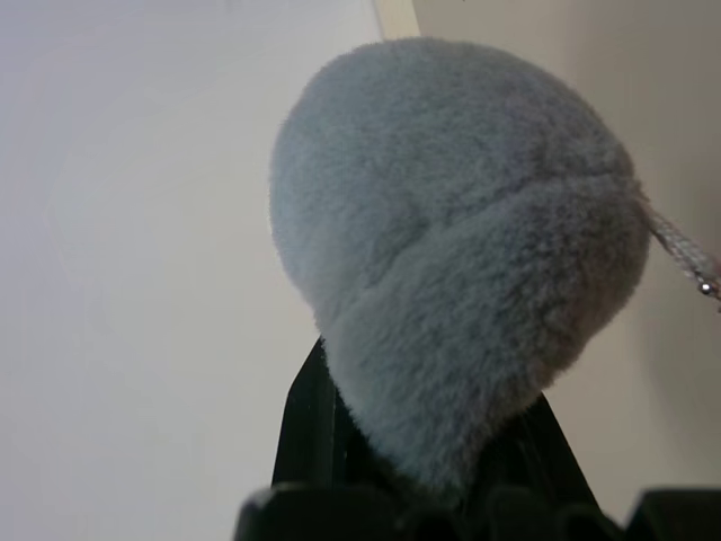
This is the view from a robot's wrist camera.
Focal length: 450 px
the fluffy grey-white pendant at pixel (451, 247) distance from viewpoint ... 5.7 cm.
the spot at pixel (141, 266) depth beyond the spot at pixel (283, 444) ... 39.8 cm.
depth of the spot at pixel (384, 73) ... 6.8 cm.
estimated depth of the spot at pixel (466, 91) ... 6.4 cm.
